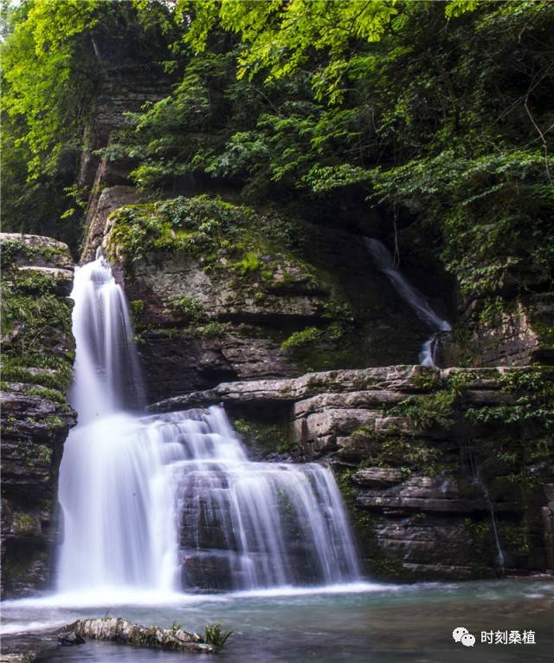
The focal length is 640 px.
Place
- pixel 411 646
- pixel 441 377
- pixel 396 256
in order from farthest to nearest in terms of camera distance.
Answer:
1. pixel 396 256
2. pixel 441 377
3. pixel 411 646

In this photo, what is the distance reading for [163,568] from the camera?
323 inches

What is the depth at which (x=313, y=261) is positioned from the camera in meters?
14.6

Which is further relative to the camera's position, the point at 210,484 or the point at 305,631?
the point at 210,484

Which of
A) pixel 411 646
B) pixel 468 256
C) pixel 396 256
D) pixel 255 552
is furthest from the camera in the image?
pixel 396 256

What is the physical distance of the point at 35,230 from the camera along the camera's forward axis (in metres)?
20.6

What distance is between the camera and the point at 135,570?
328 inches

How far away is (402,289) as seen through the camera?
49.7 ft

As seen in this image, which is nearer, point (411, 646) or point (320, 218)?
point (411, 646)

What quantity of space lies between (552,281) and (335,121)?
648 cm

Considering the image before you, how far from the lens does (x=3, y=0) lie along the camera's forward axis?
19.2 m

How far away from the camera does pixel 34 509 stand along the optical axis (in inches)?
323

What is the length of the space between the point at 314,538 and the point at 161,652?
4.12 meters

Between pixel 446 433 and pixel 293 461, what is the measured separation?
251 centimetres

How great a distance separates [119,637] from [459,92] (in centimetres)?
1181

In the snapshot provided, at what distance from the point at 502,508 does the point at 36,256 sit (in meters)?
9.38

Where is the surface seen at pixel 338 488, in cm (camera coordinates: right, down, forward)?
(88, 227, 920)

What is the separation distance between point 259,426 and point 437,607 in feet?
16.6

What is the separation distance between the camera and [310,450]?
10094 mm

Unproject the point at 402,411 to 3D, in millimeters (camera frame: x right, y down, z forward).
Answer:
(1885, 1200, 9578)

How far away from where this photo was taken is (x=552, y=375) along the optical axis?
32.1ft

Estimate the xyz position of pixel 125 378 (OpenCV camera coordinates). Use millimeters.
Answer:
(-2934, 908, 12344)
